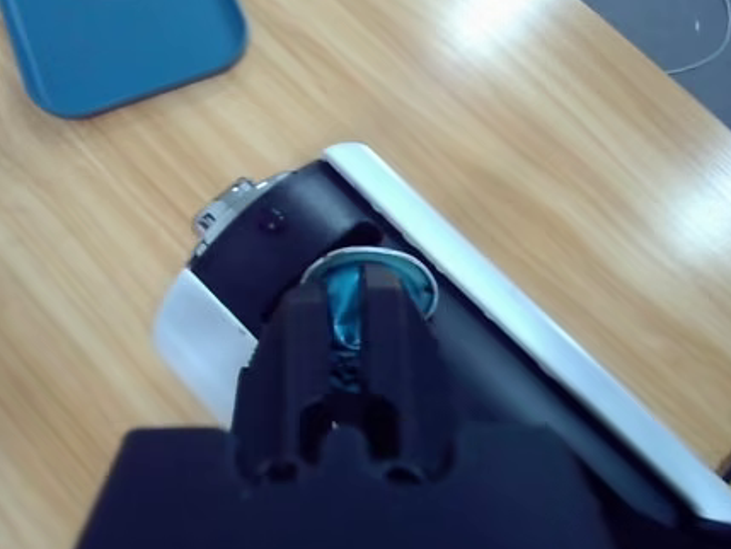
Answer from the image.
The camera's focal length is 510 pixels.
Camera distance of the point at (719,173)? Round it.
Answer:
Around 16 inches
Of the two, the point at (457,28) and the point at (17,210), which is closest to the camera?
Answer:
The point at (17,210)
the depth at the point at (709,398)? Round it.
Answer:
Around 14 inches
